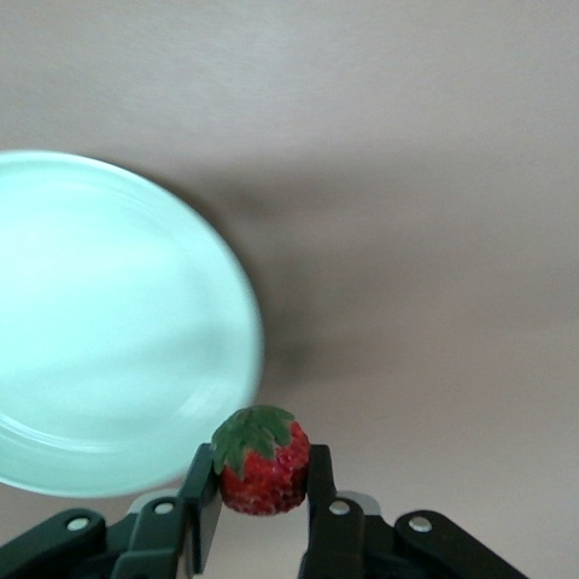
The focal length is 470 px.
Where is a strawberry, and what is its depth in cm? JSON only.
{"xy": [261, 458], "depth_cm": 13.3}
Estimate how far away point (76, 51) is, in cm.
22.6
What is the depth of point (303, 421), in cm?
30.6
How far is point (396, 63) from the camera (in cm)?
24.1
